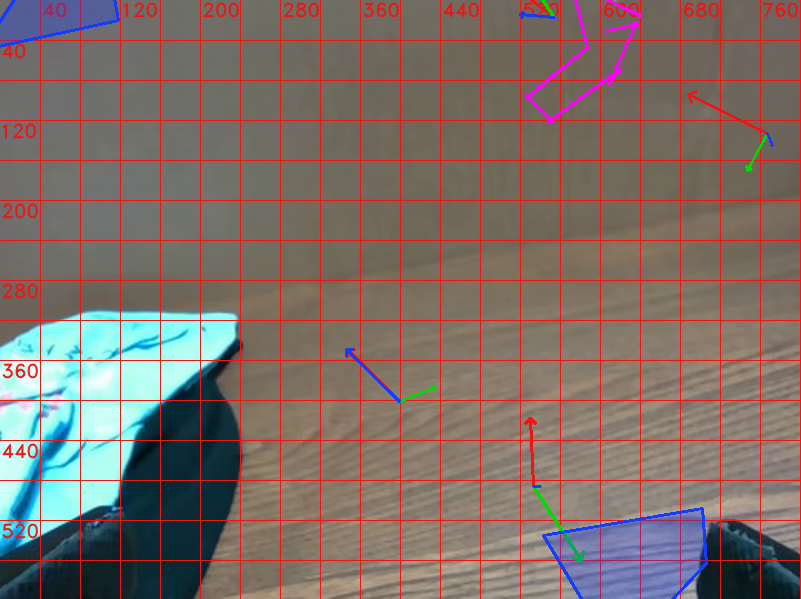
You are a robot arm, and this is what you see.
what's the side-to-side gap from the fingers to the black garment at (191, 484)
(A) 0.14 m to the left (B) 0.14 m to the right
A
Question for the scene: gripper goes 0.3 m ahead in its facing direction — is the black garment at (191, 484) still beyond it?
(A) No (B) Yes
A
